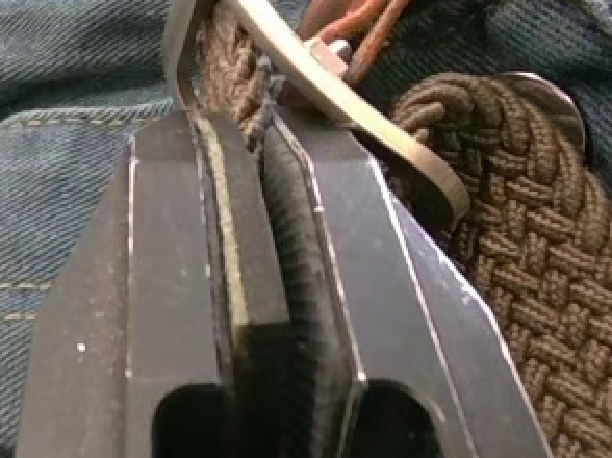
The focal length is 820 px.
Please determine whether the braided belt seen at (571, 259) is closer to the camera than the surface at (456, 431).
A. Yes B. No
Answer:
B
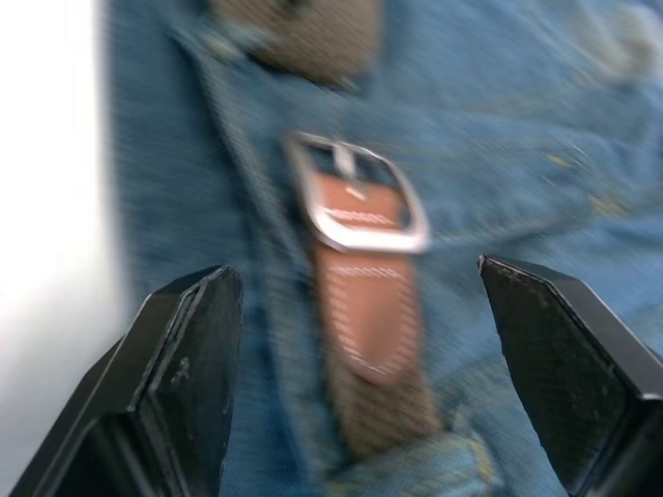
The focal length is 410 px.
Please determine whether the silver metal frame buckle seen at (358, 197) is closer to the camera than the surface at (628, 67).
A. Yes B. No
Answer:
A
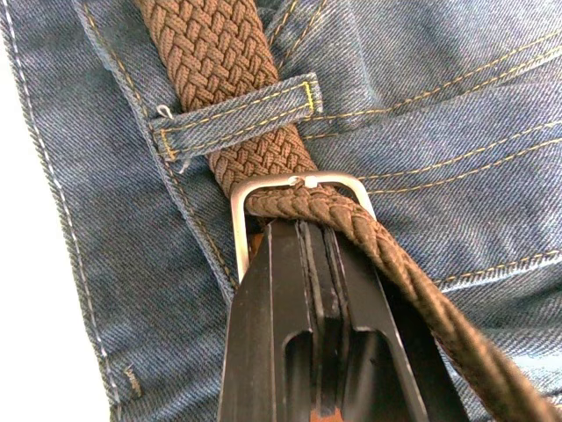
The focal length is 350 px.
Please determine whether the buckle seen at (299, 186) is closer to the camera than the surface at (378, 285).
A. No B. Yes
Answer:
A
